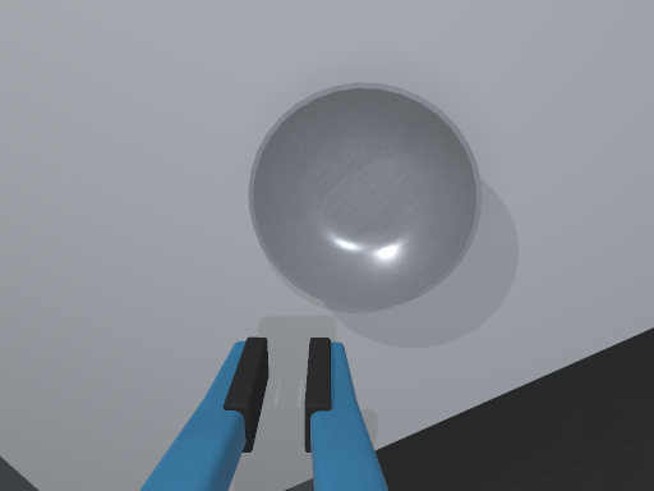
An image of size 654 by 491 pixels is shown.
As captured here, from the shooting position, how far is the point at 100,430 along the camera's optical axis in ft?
1.378

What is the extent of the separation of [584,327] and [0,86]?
45.8cm

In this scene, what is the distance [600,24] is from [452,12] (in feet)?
0.273

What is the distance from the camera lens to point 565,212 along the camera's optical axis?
11.05 inches

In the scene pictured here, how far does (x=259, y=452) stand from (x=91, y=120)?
31.8cm

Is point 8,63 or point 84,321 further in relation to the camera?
point 84,321

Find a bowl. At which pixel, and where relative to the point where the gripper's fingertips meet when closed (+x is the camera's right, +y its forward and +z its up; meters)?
[364, 196], offset (0.036, 0.180, 0.064)

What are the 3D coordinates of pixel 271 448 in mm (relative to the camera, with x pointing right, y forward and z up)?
(-52, 395, -189)

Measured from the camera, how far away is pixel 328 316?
13.20 inches

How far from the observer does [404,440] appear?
83.0cm

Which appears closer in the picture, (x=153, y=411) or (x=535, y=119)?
(x=535, y=119)

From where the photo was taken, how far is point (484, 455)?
685 mm

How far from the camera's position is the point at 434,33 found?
255 mm

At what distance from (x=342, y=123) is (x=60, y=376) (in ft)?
1.171

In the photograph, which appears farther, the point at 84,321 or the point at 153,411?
the point at 153,411

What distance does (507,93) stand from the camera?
261mm

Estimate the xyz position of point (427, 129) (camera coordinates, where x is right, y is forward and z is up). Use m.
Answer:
(0.060, 0.252, 0.069)

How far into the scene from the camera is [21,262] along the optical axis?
1.184 feet
